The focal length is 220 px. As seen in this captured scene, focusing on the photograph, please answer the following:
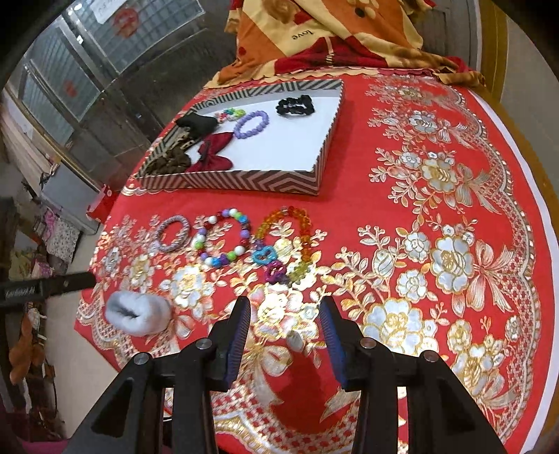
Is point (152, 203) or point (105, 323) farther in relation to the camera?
point (152, 203)

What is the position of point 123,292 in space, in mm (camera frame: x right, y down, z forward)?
(-178, 51, 191)

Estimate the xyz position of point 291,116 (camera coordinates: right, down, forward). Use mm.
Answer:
(15, -207, 295)

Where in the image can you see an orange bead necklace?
(287,241)

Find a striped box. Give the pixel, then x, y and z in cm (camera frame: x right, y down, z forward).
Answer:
(245, 182), at (-4.1, -7.3, 23.0)

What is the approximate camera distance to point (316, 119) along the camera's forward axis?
27.5 centimetres

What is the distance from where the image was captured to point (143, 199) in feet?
1.08

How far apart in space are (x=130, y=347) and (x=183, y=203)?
215mm

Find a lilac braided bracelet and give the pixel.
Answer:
[173,234]

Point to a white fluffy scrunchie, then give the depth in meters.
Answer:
(138, 314), 0.175 meters

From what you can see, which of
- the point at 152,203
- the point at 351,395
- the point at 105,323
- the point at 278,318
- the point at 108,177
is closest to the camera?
the point at 351,395

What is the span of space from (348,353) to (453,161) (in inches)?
10.42

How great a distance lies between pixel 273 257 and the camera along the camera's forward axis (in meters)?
0.20

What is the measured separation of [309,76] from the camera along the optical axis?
0.37 metres

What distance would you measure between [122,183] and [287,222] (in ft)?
7.65

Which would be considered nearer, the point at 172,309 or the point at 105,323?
the point at 172,309

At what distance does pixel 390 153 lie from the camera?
0.22 meters

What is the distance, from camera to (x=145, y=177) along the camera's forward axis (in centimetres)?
29.1

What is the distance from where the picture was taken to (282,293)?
0.19 m

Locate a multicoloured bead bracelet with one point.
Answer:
(224, 241)

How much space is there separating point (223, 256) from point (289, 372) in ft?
0.42

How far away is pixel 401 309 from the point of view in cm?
15.0
